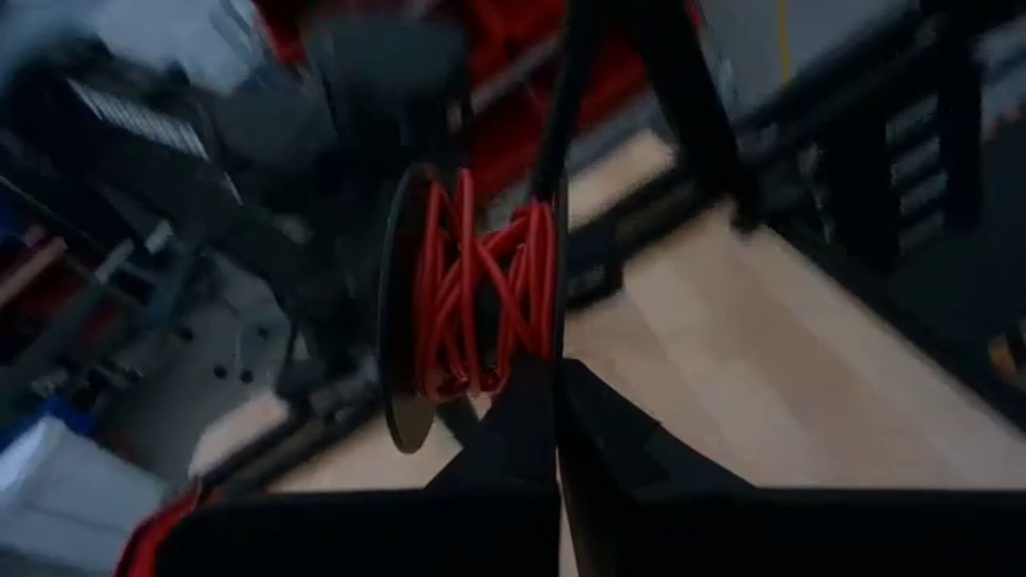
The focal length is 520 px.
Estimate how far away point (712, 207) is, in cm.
47.0
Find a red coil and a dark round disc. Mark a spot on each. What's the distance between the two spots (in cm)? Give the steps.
Red coil: at (460, 257), depth: about 11.8 cm
Dark round disc: at (407, 407), depth: about 12.0 cm
Difference in the image plane: about 3.7 cm
Depth difference = 12.0 - 11.8 = 0.2 cm
Straight-line distance = sqrt(difference in the image plane^2 + depth difference^2) = sqrt(3.7^2 + 0.2^2) = 3.7 cm
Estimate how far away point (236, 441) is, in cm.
66.9
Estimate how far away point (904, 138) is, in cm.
45.0
